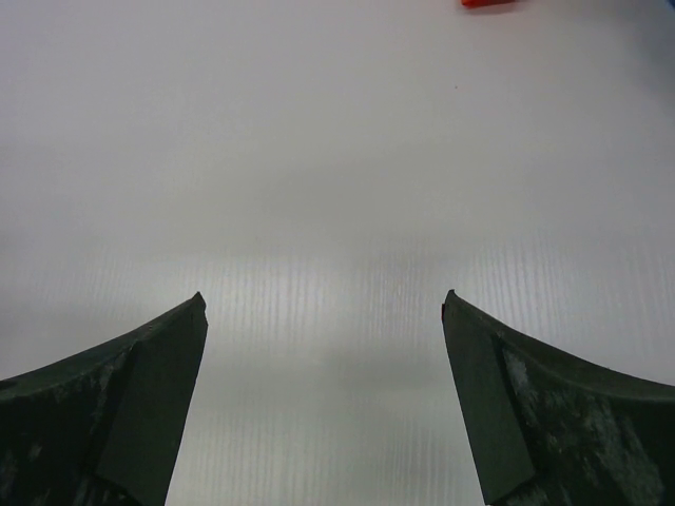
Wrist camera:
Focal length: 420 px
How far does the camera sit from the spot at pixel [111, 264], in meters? about 0.293m
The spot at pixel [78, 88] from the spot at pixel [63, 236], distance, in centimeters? about 12.7cm
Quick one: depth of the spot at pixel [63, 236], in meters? about 0.305m
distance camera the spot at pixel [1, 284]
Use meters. about 0.306m
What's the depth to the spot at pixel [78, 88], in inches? about 13.2in
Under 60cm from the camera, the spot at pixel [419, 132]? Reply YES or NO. YES
